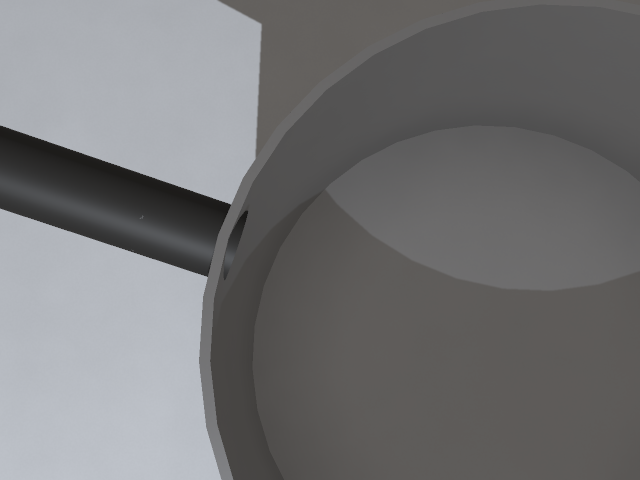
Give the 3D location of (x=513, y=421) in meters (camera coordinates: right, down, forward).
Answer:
(0.075, 0.070, 0.345)

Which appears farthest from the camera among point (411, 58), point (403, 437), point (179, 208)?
point (403, 437)

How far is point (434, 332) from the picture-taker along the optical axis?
35.1 centimetres

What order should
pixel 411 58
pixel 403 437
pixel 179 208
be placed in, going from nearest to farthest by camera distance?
pixel 179 208 → pixel 411 58 → pixel 403 437

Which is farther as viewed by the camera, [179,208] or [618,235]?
[618,235]

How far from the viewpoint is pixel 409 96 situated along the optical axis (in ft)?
1.02

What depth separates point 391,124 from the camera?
13.10 inches

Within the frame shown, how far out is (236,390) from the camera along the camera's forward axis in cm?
28.8

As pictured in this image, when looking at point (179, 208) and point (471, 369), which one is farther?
point (471, 369)

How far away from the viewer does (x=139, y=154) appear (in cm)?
36.6

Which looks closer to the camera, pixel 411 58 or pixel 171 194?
pixel 171 194

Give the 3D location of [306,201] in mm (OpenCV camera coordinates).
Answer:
(-5, -15, 347)

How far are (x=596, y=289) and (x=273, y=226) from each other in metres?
0.13

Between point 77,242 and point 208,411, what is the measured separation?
14.8 centimetres

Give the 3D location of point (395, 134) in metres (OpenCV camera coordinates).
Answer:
(0.030, -0.041, 0.350)

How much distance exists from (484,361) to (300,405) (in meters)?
0.07

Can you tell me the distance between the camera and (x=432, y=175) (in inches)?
14.20

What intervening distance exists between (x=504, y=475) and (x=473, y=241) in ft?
0.30

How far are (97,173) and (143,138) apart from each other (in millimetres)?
128

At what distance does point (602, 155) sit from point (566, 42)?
0.307 feet

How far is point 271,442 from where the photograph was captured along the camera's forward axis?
34.4 centimetres

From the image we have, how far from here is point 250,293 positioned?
0.32m

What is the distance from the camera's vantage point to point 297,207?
33.9 cm
